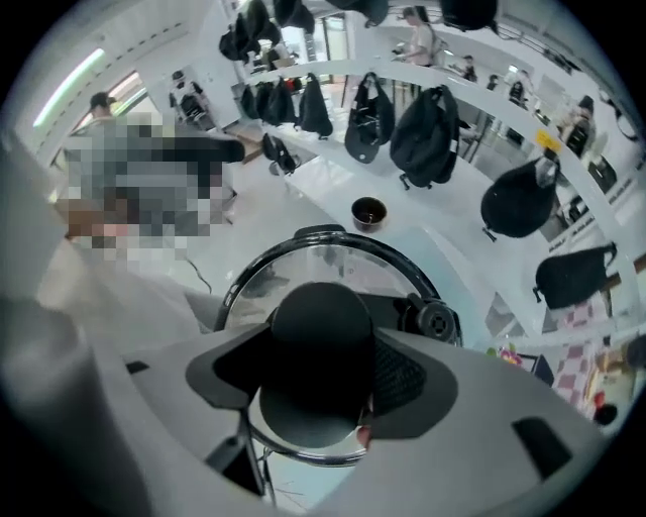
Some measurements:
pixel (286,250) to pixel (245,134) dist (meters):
3.07
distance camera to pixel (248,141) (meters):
1.96
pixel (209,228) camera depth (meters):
1.41
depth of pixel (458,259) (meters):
0.37
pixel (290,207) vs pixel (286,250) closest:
pixel (286,250)
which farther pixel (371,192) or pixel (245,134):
pixel (245,134)
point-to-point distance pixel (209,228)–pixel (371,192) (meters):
1.64
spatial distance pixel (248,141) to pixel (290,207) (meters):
1.71
